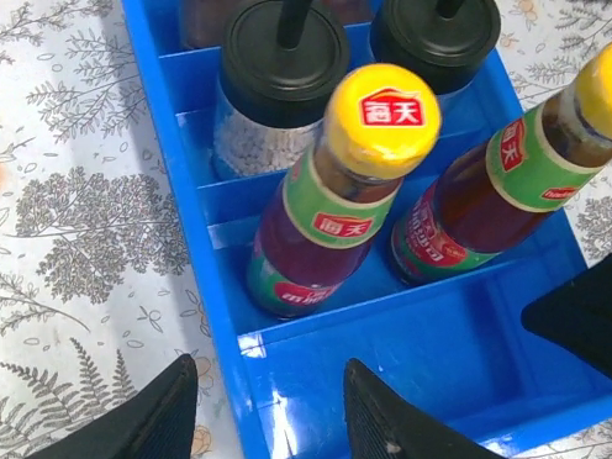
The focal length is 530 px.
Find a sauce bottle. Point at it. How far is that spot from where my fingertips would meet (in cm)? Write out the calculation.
Where the fingertips would meet: pixel (272, 368), depth ≈ 14.9 cm
Sauce bottle: pixel (507, 184), depth ≈ 22.3 cm
Ahead = object depth - fingertip depth = 22.3 - 14.9 = 7.4 cm
Right of the fingertips ≈ 9.8 cm
Down from the fingertips ≈ -6.8 cm
Straight-line distance = √(ahead² + right² + down²) = √(7.4² + 9.8² + (-6.8)²) = 14.0 cm
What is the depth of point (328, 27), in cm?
25.2
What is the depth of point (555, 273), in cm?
28.2
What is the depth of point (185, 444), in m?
0.125
